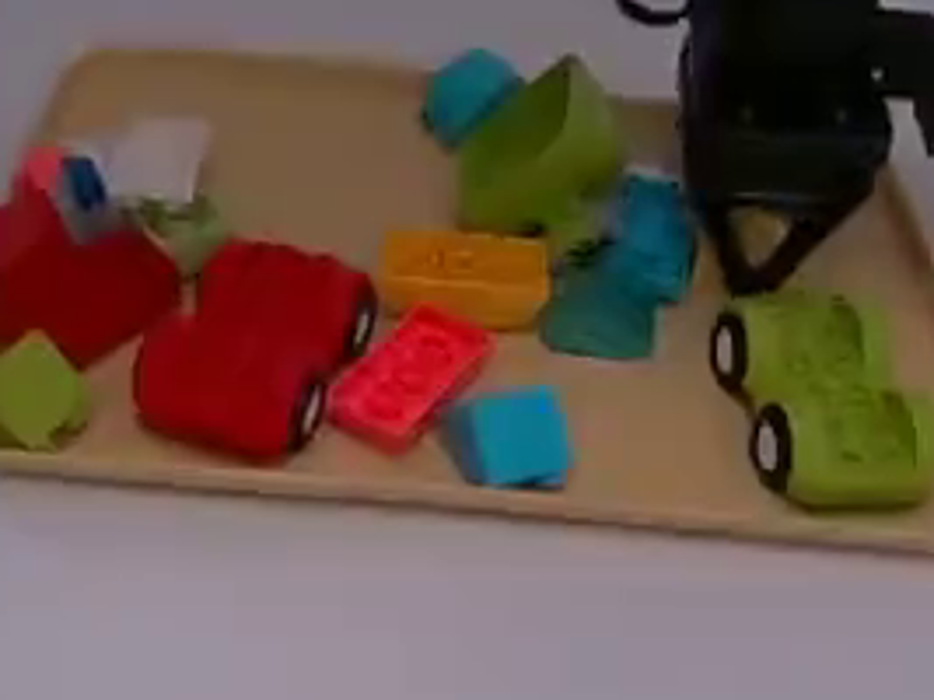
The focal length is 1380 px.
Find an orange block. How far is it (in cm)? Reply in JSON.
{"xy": [487, 281], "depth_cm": 51.0}
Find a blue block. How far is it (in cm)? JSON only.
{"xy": [505, 439], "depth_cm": 45.1}
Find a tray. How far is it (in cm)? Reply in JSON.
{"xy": [659, 439], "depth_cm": 48.5}
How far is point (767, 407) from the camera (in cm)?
47.3
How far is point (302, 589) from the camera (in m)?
0.42
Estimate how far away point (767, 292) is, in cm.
52.8
